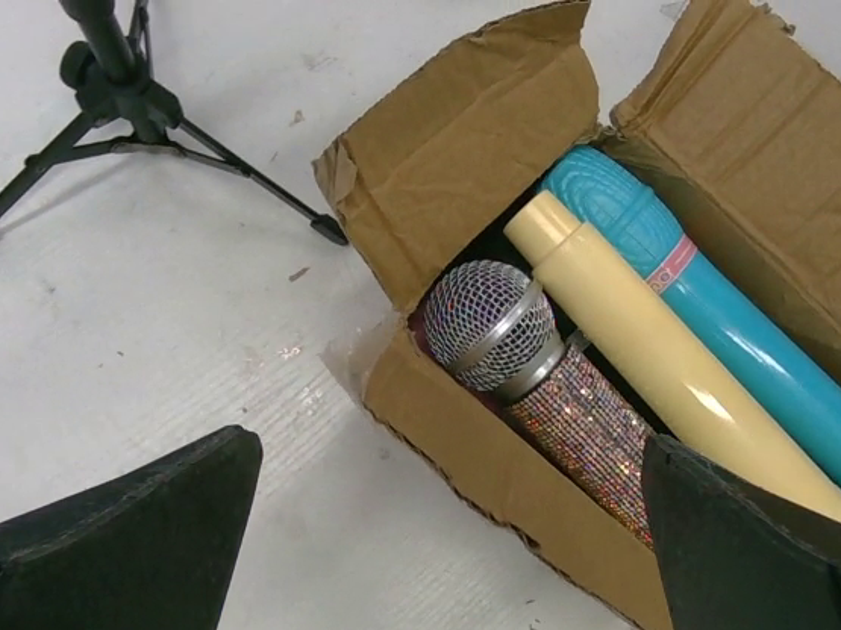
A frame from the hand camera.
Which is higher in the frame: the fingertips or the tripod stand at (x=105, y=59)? the tripod stand at (x=105, y=59)
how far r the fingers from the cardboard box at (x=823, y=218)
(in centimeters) roughly 20.4 cm
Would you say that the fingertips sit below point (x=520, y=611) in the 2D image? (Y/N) N
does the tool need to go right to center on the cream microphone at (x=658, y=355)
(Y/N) Y
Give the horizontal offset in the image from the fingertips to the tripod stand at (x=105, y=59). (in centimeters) left: 14.6 cm
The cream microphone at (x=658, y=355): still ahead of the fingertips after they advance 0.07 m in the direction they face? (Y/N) Y
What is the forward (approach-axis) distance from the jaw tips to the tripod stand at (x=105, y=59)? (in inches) roughly 7.2 in
